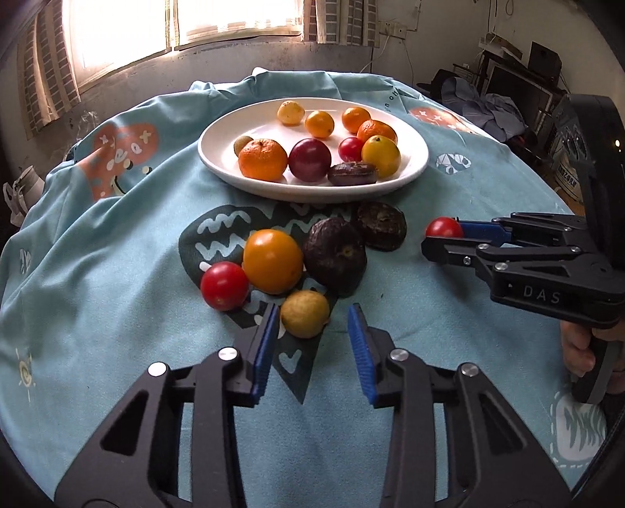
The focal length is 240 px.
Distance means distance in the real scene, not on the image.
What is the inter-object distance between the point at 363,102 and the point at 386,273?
35.0cm

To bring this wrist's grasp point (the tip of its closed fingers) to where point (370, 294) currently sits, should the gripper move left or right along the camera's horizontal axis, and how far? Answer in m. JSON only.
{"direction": "right", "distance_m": 0.038}

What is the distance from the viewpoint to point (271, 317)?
0.107 meters

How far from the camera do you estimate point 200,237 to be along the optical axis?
16.3cm

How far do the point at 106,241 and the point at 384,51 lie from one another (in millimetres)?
1320

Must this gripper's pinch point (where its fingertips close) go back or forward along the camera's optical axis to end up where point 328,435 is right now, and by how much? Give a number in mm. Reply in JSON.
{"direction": "back", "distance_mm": 34}

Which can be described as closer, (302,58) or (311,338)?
(311,338)

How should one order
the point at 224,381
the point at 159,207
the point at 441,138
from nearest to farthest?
the point at 224,381 → the point at 159,207 → the point at 441,138

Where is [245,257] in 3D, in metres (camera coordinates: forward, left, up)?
(0.137, 0.039, -0.006)

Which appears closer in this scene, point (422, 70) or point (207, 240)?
point (207, 240)

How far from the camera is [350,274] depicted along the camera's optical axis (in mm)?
142

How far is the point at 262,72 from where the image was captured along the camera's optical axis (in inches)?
13.33

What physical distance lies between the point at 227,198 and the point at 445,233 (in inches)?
6.89

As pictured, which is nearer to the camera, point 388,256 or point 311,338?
point 311,338

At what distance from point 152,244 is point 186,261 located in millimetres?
47

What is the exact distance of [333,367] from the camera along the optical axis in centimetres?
12.2

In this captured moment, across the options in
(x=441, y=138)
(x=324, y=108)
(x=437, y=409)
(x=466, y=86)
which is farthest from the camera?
(x=466, y=86)

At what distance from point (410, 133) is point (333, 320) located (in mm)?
242

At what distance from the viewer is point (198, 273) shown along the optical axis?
0.148 metres

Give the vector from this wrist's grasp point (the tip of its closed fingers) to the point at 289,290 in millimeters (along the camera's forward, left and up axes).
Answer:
(22, 15, 7)

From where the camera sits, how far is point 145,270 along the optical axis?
144 mm

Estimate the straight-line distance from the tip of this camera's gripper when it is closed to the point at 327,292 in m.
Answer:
0.025

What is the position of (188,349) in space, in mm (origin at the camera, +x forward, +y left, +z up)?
(121, 74, -61)

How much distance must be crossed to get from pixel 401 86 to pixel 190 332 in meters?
0.650

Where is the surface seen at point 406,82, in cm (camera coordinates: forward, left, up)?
(101.1, -51.5, 90.6)

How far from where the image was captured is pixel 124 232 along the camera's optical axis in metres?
0.174

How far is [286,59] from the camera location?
810mm
